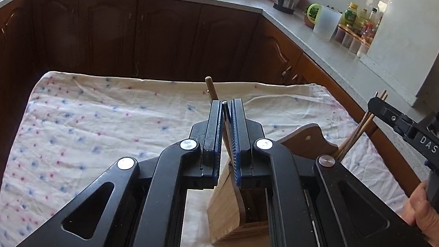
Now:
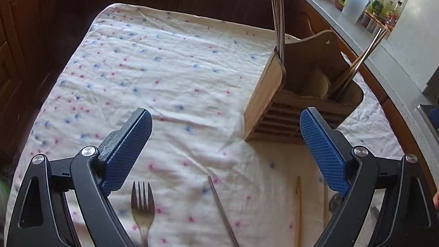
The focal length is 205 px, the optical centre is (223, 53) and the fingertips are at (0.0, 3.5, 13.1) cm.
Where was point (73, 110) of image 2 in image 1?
[23, 221]
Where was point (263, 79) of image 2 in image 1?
[220, 192]
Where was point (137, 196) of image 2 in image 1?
out of view
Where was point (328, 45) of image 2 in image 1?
[309, 140]
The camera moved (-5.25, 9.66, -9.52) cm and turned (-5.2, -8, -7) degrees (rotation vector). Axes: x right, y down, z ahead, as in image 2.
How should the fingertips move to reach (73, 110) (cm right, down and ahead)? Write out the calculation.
In image 1: (23, 221)
Lens distortion: too large to triangulate
Estimated depth ≈ 23.8 cm
Right of the camera ≈ -22.6 cm
Down from the camera ≈ 8.5 cm
From the fingertips = (right, down, depth) − fingertips = (-22.6, 8.5, 23.8) − (0.0, 3.5, 13.1) = (-22.6, 5.0, 10.7) cm
If I closed now, would that point be between the fingertips? no
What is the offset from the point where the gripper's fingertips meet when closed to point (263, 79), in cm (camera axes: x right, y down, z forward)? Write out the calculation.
In image 1: (220, 192)
Lens distortion: too large to triangulate
Estimated depth ≈ 29.2 cm
Right of the camera = (x − centre x) × depth / focal length = (263 − 223) × 29.2 / 205 = 5.7 cm
Down from the camera = (y − centre y) × depth / focal length = (79 − 53) × 29.2 / 205 = 3.7 cm
From the fingertips = (right, down, depth) − fingertips = (5.7, 3.7, 29.2) − (0.0, 3.5, 13.1) = (5.7, 0.2, 16.1) cm
If I closed now, would that point be between the fingertips? no
